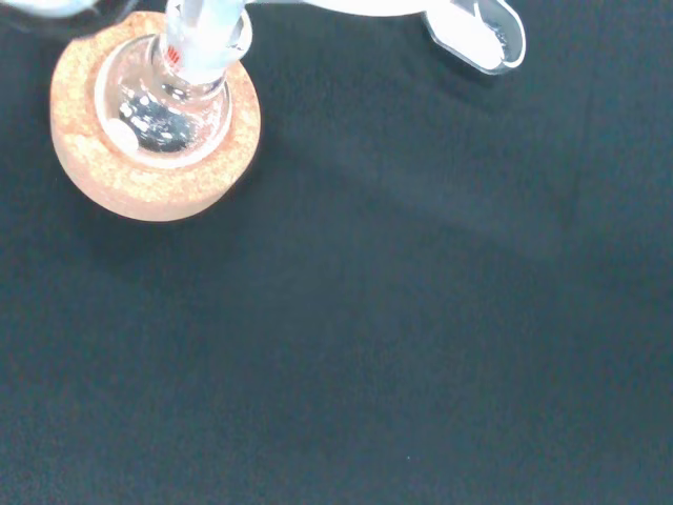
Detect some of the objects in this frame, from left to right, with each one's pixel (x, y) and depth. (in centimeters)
- round cork ring: [119, 184], 23.7 cm
- clear glass flask: [163, 99], 23.1 cm

